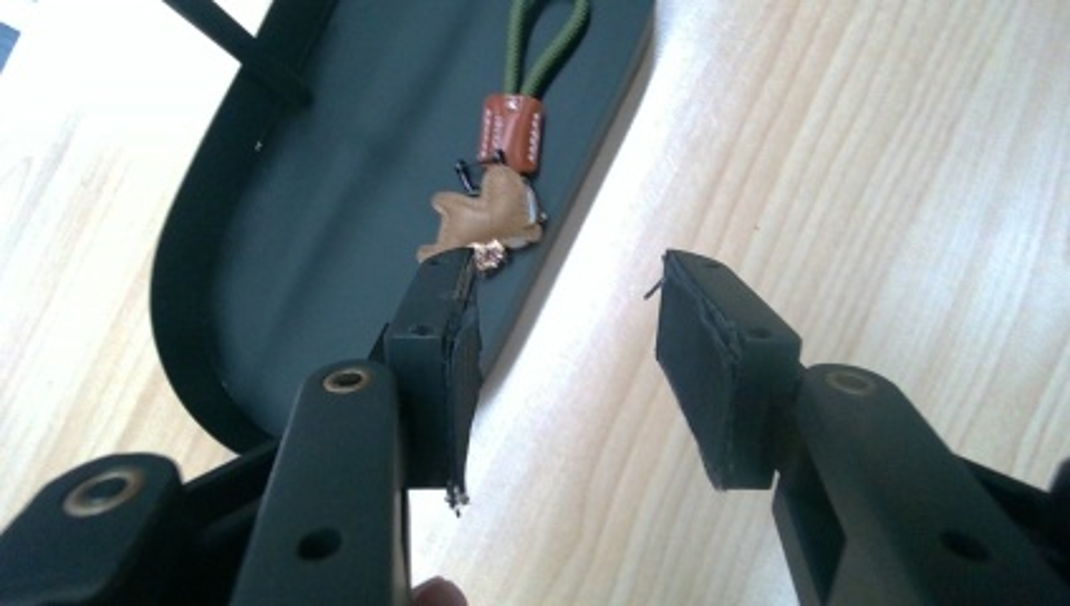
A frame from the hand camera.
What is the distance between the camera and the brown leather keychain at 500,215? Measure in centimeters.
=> around 23.2 cm
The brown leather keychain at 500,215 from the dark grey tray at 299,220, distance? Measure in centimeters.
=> around 10.2 cm
